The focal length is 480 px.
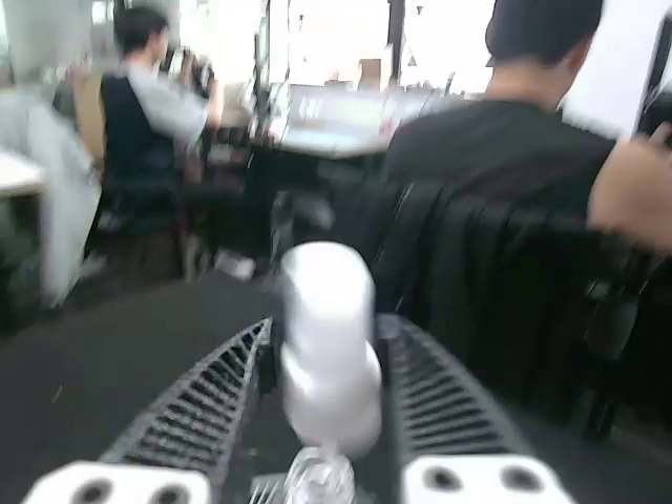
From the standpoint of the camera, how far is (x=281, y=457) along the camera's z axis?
415 millimetres

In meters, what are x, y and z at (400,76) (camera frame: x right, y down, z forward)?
(0.346, -0.828, 2.341)

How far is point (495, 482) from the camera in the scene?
0.074m

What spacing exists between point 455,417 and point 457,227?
0.581m

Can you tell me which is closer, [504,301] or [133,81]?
[504,301]

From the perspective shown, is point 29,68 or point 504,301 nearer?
point 504,301

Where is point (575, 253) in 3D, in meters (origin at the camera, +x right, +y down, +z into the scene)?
(0.310, 0.011, 0.604)

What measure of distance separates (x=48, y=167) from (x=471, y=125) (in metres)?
1.171

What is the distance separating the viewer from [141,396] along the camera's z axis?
478 mm

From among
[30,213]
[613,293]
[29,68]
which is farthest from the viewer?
[29,68]

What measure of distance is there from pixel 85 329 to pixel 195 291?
147 mm

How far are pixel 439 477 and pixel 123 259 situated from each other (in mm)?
1816

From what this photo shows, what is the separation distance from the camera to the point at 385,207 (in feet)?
2.267

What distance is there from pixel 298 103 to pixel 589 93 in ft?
3.998

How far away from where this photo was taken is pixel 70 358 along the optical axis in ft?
1.731

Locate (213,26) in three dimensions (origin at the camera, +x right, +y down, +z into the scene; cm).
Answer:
(-62.9, -118.2, 259.4)

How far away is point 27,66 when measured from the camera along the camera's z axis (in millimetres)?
2196

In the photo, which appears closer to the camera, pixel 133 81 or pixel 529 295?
pixel 529 295

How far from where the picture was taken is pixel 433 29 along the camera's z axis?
7.296 ft

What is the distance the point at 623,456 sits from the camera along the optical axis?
43.4cm

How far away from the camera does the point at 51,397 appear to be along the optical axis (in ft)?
1.547

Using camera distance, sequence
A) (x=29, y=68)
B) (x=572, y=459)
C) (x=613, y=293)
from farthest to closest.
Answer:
(x=29, y=68) → (x=613, y=293) → (x=572, y=459)

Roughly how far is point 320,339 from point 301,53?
2.668 metres
